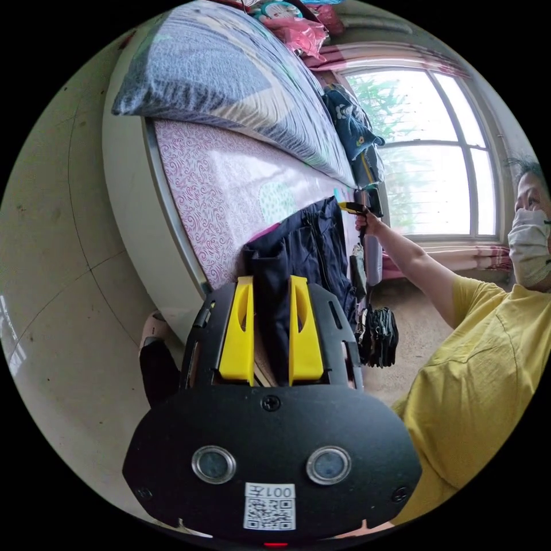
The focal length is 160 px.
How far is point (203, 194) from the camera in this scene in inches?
5.73

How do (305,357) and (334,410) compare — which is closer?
(334,410)

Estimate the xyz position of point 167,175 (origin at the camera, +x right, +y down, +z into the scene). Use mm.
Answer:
(-104, -97, 111)

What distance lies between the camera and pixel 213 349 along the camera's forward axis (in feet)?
0.228

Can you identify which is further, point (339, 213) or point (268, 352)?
point (339, 213)

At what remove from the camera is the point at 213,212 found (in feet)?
0.515

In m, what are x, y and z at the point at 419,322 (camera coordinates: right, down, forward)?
(1.499, 0.453, 1.283)

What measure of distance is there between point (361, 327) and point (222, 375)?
1176mm

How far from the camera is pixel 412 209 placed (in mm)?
1663

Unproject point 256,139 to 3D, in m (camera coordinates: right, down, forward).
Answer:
(-0.037, -0.233, 0.208)

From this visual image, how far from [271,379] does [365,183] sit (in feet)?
4.772

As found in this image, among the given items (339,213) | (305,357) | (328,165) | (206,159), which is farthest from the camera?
(339,213)

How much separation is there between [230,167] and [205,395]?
0.743ft

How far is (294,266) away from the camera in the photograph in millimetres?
272

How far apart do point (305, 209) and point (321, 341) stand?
0.325m

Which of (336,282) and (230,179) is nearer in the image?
(230,179)

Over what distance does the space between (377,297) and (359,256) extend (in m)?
1.357

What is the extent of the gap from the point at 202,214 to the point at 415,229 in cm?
262.1

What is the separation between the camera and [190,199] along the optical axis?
134mm

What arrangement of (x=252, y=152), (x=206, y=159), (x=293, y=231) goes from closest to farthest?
(x=206, y=159) < (x=252, y=152) < (x=293, y=231)

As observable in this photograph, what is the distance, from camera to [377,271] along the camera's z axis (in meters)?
1.509

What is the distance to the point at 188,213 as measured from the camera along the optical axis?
0.439ft

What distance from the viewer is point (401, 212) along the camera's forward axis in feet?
5.896
